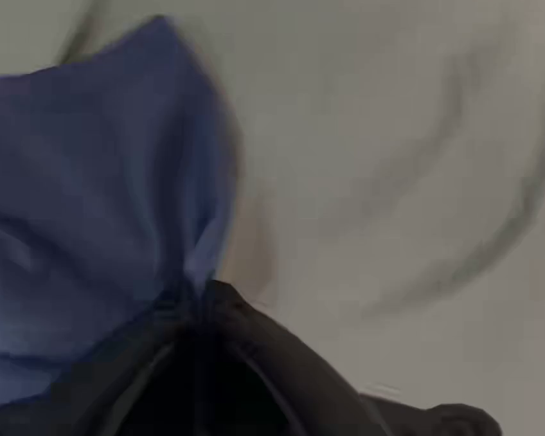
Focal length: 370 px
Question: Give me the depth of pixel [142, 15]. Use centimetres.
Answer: 12.5 cm

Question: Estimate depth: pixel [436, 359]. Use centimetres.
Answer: 13.0 cm

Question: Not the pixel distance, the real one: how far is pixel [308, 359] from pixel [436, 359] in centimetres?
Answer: 8.0 cm

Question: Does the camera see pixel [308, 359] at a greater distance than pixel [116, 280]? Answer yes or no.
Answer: No

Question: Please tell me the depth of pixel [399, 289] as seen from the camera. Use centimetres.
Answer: 13.0 cm

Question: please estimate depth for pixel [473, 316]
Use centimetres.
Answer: 13.5 cm

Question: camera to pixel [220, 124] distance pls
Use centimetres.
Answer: 12.3 cm

